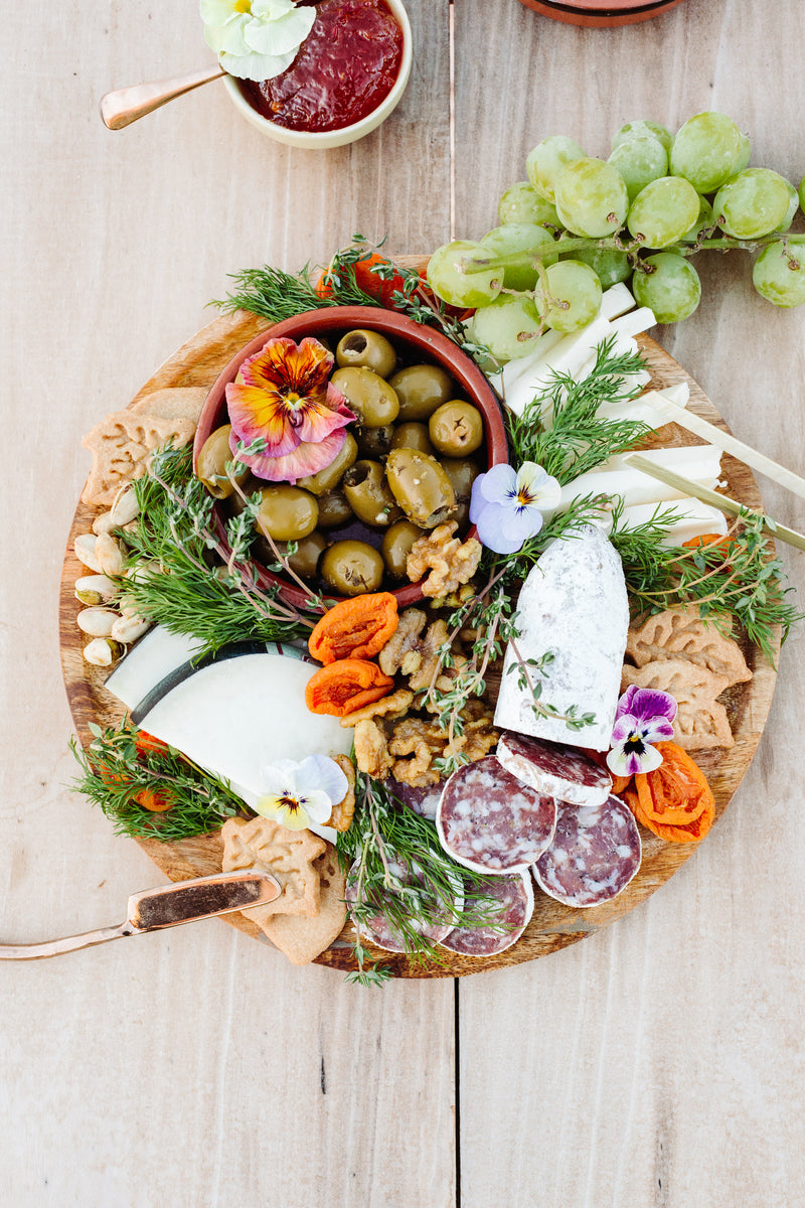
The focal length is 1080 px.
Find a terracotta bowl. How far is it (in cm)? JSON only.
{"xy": [408, 354], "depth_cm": 45.9}
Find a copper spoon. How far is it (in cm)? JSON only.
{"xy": [150, 97], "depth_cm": 49.1}
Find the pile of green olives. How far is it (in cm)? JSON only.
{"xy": [366, 473], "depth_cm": 43.5}
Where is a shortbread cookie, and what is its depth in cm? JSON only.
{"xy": [687, 644], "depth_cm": 46.6}
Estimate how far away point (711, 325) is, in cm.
50.9
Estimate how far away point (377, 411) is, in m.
0.433
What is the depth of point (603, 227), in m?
0.441
